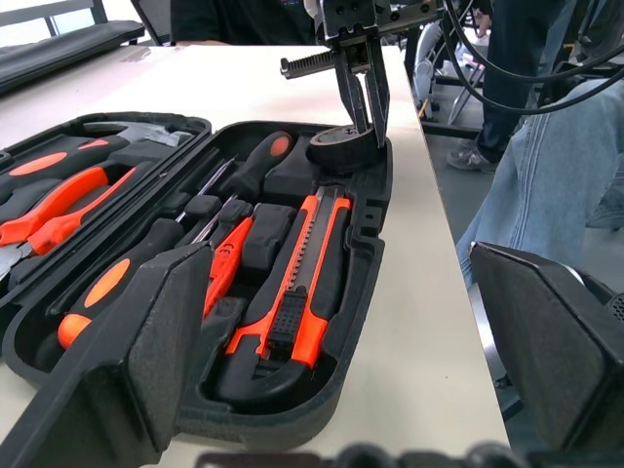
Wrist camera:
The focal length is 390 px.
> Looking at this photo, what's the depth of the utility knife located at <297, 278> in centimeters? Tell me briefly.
Roughly 18.5 centimetres from the viewpoint.
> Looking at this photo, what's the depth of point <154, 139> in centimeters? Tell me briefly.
Roughly 31.5 centimetres from the viewpoint.
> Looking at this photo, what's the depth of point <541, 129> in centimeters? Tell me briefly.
Roughly 68.5 centimetres from the viewpoint.
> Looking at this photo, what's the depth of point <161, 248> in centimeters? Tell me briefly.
Roughly 20.2 centimetres from the viewpoint.
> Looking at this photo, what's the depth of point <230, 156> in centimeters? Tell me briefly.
Roughly 30.5 centimetres from the viewpoint.
